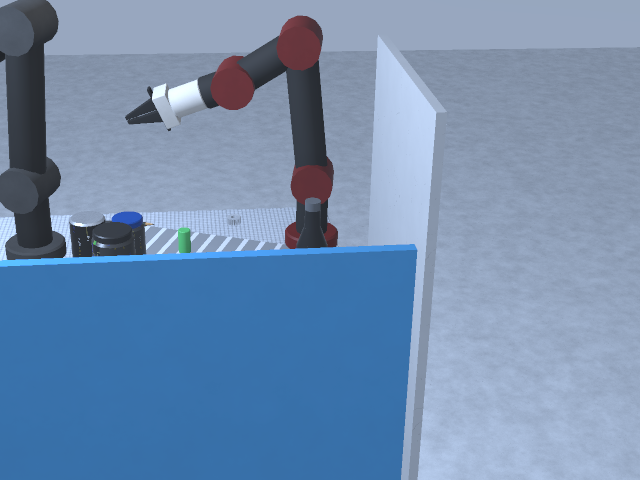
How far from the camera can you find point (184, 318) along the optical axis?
4.900 ft

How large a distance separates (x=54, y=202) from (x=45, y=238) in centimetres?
216.8

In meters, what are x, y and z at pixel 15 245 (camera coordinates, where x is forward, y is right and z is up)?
(2.115, -0.651, -0.012)

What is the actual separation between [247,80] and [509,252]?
207.0 centimetres

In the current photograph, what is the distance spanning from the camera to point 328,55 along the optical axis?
642.2 cm

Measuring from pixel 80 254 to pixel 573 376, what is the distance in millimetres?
1686

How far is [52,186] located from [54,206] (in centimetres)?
215.2

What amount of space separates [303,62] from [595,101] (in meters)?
4.010

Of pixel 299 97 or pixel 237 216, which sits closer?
pixel 299 97

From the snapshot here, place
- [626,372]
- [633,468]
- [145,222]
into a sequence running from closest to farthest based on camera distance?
[145,222] → [633,468] → [626,372]

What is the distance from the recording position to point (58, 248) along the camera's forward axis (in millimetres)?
2115

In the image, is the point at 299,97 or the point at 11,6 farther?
the point at 299,97

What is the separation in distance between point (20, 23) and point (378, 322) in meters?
0.911

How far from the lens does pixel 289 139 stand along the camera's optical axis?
497.0 centimetres

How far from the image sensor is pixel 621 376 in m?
3.089

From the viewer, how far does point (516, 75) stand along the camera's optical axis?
6.098 metres

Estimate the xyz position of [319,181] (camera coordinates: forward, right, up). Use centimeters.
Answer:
(211.5, -0.1, 12.5)

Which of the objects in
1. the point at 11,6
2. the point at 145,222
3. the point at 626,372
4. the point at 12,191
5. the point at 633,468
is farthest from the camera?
the point at 626,372

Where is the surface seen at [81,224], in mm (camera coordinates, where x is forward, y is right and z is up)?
(2043, -492, 32)

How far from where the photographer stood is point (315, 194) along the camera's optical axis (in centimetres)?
212.8

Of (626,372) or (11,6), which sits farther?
(626,372)

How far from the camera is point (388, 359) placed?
5.167ft

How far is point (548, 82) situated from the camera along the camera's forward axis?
5976mm
